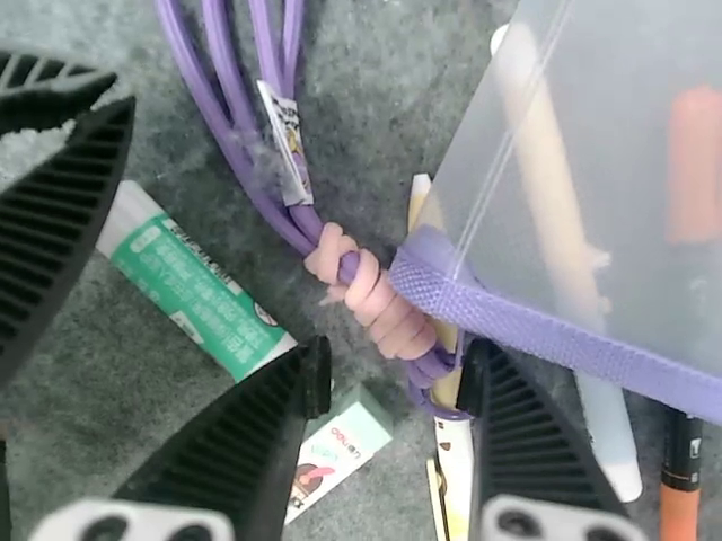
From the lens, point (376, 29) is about 0.143 m away.
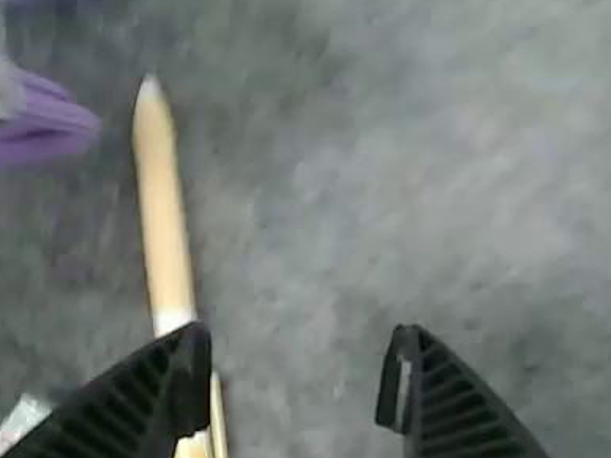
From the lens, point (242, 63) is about 0.219 m away.
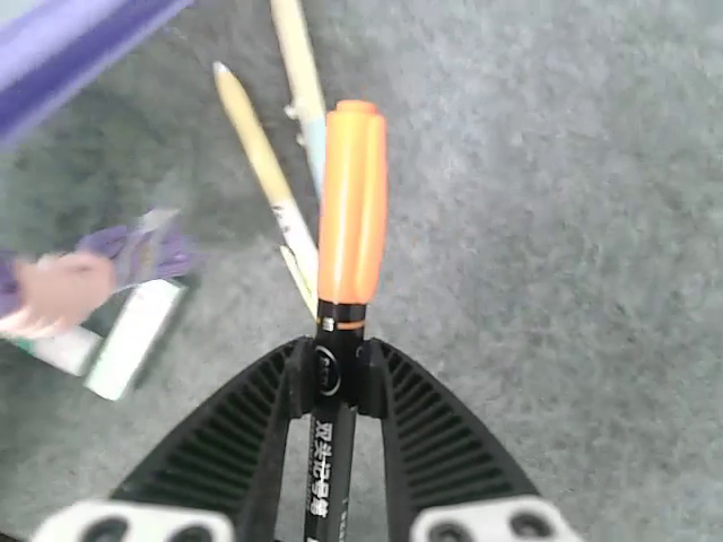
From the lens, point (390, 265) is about 0.249 m away.
